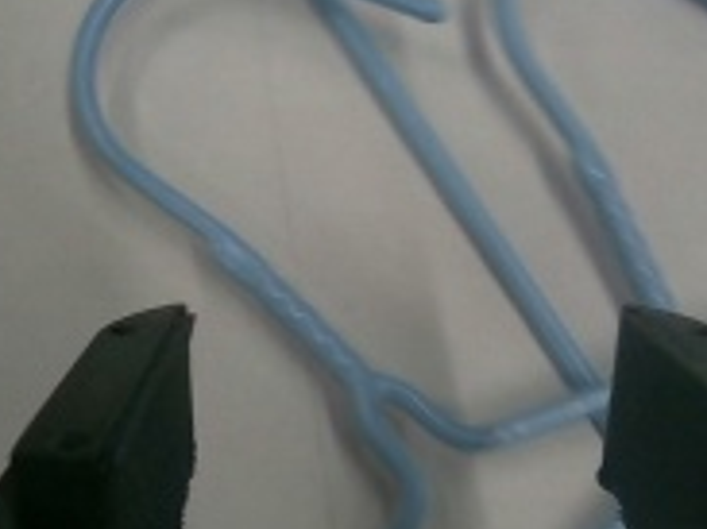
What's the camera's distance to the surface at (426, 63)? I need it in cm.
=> 16.1cm
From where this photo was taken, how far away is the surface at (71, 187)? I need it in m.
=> 0.149m
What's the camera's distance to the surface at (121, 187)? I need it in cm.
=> 15.0cm
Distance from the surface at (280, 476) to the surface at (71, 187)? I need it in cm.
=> 6.3cm
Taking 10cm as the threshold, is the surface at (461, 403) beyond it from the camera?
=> yep
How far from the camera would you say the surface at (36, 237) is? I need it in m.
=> 0.146m
